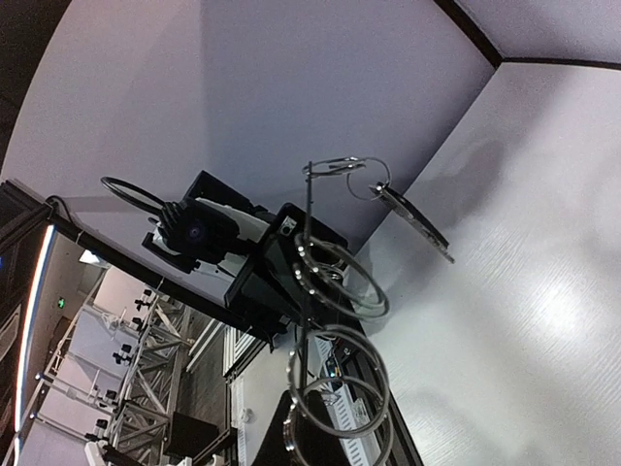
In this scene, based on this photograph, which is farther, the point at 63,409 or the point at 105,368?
the point at 105,368

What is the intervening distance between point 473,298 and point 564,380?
0.662ft

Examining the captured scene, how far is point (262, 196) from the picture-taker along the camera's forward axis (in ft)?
2.567

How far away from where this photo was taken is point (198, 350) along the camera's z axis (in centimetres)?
142.6

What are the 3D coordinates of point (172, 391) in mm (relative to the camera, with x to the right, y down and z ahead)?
(-1574, 1922, 3507)

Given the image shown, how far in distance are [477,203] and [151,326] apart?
444.3cm

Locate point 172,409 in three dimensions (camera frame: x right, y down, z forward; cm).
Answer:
(-147.1, 199.5, 320.9)

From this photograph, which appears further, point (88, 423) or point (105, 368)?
point (105, 368)

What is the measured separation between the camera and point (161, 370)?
3930mm

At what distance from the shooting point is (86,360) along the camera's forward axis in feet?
11.195

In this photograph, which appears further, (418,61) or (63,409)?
(63,409)

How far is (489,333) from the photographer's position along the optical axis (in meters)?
0.406

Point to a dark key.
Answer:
[418,223]

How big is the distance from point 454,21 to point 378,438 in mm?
925

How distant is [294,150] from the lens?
747 mm

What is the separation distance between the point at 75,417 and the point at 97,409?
0.326 meters

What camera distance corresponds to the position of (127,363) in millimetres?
3682

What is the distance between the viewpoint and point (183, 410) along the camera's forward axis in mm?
3491
